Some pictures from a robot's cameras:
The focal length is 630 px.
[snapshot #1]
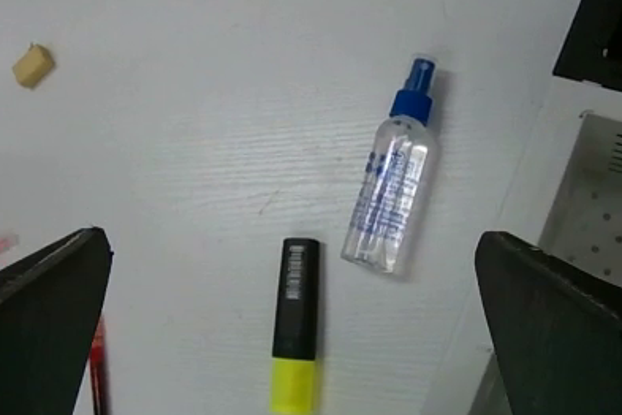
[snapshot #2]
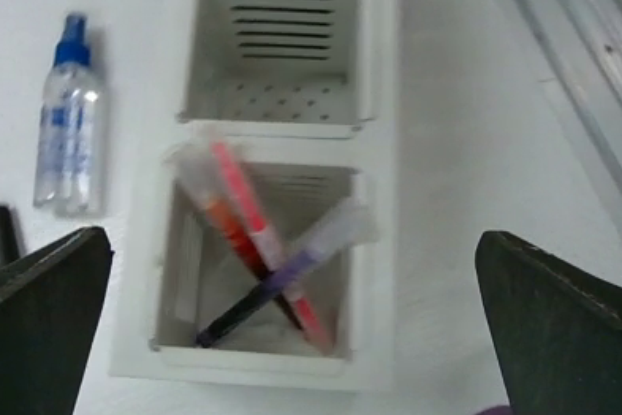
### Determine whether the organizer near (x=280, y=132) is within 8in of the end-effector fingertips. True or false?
True

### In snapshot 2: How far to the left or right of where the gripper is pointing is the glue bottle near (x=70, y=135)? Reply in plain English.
About 5in left, I think.

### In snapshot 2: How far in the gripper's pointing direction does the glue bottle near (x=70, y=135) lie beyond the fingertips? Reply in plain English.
7in in the pointing direction.

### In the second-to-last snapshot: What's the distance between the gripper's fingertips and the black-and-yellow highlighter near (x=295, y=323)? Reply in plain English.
Close to 9in.

